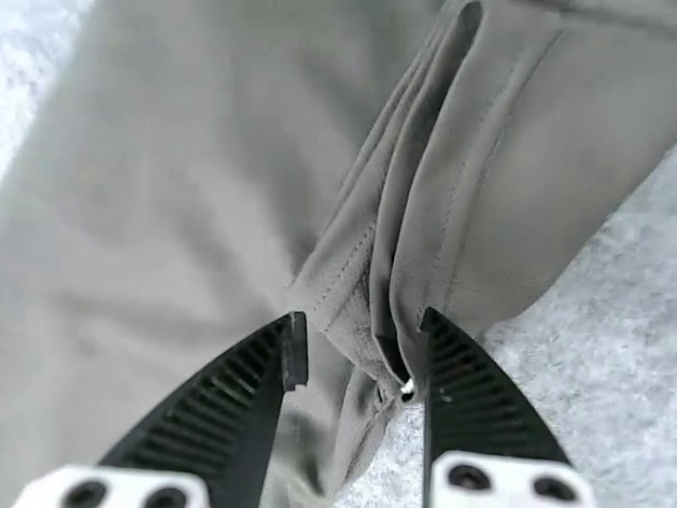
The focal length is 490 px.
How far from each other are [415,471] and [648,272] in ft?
0.337

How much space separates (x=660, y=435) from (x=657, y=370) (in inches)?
1.03

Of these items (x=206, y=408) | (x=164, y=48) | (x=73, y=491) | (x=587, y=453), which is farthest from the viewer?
(x=587, y=453)

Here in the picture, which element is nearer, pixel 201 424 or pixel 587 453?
pixel 201 424

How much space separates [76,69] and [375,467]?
165 millimetres

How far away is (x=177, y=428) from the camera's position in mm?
88

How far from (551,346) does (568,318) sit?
0.011 meters

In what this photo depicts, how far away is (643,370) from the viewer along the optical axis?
164 millimetres

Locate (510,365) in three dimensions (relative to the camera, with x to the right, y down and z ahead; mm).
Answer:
(57, 37, 165)

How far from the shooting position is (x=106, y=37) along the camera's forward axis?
0.463ft

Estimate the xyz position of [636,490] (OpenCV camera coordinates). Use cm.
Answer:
(10.7, 8.5, 17.9)

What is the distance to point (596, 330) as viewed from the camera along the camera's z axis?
160 mm

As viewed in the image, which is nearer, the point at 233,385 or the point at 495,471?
the point at 495,471

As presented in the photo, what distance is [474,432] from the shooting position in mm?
87

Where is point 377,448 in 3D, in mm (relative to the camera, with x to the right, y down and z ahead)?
(13, 66, 169)

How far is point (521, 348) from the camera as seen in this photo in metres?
0.162

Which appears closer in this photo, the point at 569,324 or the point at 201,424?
the point at 201,424

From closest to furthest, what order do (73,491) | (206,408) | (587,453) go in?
1. (73,491)
2. (206,408)
3. (587,453)

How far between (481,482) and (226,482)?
4.0cm

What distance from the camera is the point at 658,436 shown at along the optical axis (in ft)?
0.562

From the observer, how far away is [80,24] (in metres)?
0.140

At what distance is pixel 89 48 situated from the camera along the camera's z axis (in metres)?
0.142
